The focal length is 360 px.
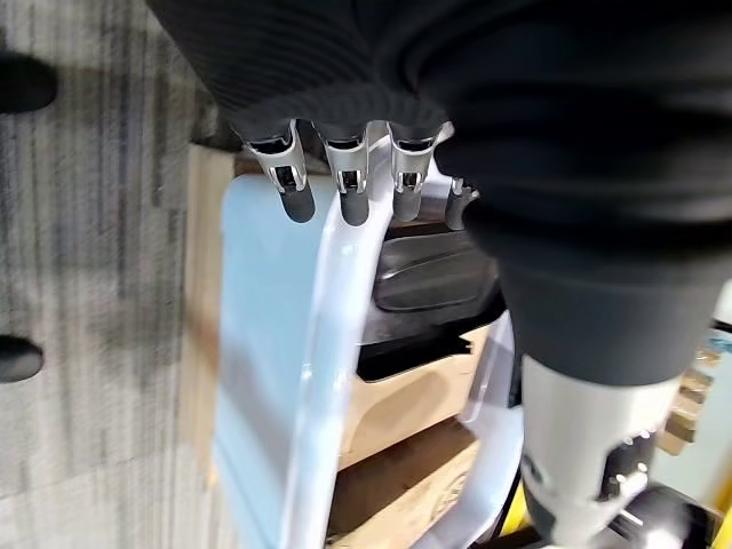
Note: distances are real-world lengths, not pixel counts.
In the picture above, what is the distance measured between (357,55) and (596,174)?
0.143ft

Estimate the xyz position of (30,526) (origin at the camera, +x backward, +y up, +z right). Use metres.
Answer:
(-0.607, -0.401, -0.594)

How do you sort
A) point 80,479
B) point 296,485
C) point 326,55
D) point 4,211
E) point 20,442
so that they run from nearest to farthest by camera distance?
point 326,55 → point 296,485 → point 4,211 → point 20,442 → point 80,479

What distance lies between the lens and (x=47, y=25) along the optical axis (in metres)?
0.428

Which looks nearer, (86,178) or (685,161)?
(685,161)

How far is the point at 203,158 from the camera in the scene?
53.1cm

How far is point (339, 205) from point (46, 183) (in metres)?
0.515

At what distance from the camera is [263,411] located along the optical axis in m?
0.390

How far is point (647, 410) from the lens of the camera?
6.3 cm

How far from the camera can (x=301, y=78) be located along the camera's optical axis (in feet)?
0.232

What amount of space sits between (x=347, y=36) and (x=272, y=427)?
0.383 metres

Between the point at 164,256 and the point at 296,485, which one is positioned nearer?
the point at 296,485

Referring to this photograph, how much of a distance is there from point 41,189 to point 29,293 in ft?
0.488

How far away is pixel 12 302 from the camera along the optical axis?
49.7 cm

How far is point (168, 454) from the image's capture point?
73.3 cm

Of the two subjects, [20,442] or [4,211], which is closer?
[4,211]

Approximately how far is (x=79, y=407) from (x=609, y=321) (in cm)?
77.8

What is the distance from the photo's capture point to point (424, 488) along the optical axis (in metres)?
0.458

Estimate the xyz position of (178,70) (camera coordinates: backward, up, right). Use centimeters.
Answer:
(-52.7, 33.1, -28.6)

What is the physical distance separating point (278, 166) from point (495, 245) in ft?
0.317

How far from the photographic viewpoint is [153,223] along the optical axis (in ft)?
1.879

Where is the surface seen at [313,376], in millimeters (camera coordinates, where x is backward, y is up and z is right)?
(-241, -55, -40)

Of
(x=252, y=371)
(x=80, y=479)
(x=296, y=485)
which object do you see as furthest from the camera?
(x=80, y=479)
